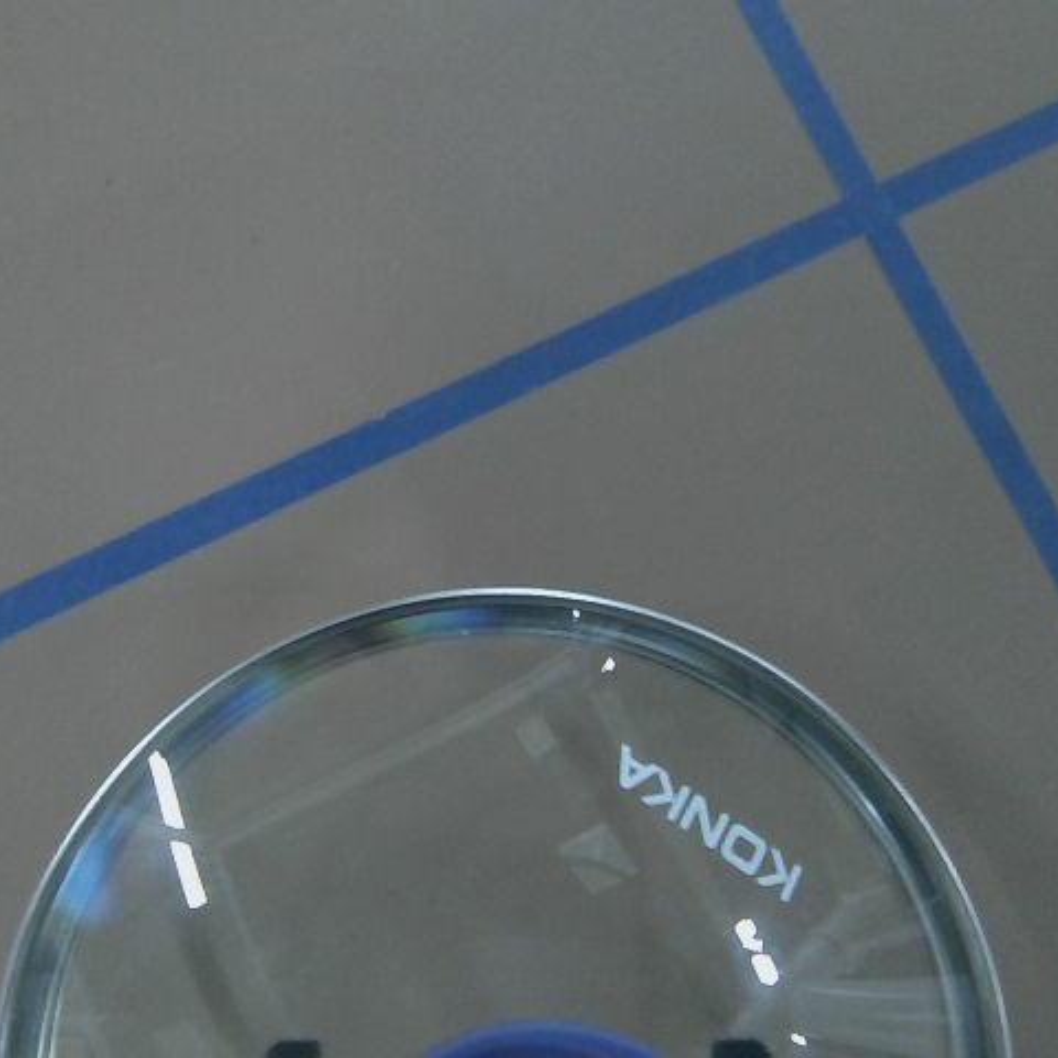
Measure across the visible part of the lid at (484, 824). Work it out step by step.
Physical size ≈ 16.7 cm
Endpoints: (76, 824), (926, 824)
Apparent size = 926 - 76 = 850 px
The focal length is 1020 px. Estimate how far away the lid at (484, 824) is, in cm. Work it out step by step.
Depth = focal length · physical size / apparent size = 1020 · 16.7 / 850 = 20.0 cm
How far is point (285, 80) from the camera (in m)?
0.247
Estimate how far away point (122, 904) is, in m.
0.202
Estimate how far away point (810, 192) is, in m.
0.254
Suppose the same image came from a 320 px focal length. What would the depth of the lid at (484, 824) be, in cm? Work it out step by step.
Depth = focal length · physical size / apparent size = 320 · 16.7 / 850 = 6.3 cm
